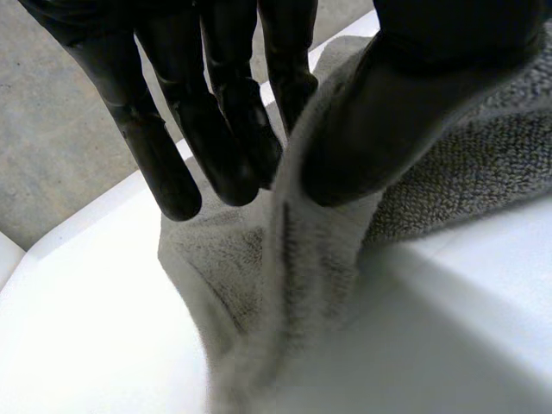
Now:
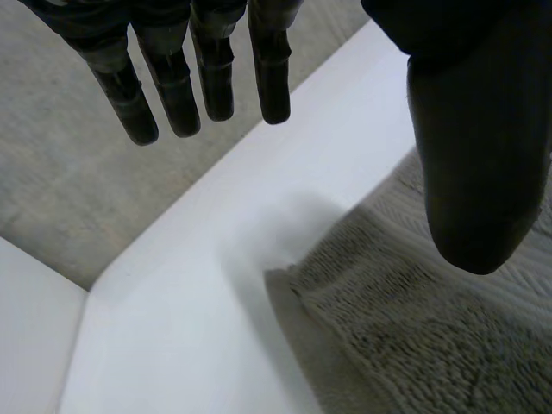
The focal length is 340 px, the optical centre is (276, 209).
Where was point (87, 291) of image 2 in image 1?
[25, 251]
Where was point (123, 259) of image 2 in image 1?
[62, 226]
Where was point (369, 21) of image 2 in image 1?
[311, 52]
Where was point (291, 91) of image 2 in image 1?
hidden
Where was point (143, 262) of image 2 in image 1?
[75, 229]
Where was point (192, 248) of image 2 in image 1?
[113, 219]
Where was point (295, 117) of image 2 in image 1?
hidden
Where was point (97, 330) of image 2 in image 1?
[21, 279]
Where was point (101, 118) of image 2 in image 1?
[58, 101]
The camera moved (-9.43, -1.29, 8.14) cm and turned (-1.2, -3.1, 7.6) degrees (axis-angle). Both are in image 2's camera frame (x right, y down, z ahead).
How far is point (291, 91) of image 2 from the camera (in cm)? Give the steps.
Match in image 1: hidden, so can't triangulate
Depth ≈ 54.0 cm
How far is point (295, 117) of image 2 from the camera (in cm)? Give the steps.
Match in image 1: hidden, so can't triangulate
Depth ≈ 44.6 cm
